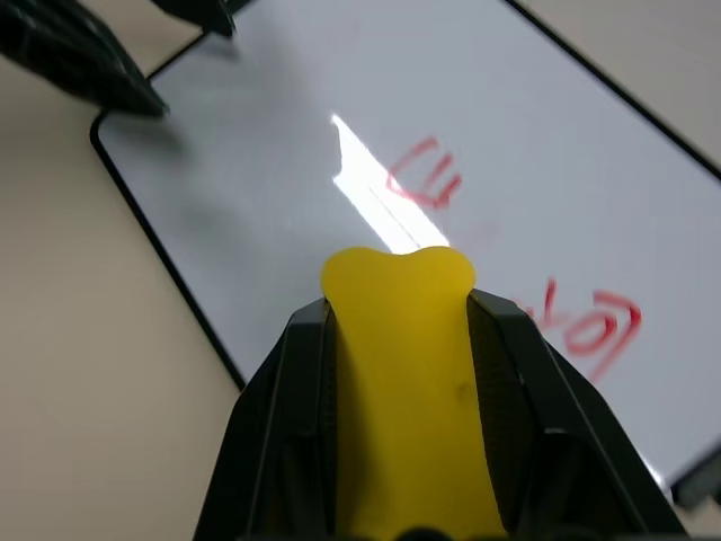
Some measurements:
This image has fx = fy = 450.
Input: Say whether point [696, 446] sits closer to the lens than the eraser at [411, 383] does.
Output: no
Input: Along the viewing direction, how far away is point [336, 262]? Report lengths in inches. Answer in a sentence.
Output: The distance from the camera to point [336, 262] comes out to 3.8in.
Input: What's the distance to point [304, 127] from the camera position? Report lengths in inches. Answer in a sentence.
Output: Looking through the camera, point [304, 127] is about 7.9in away.
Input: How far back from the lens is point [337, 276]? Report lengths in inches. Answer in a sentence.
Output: The camera is separated from point [337, 276] by 3.8in.
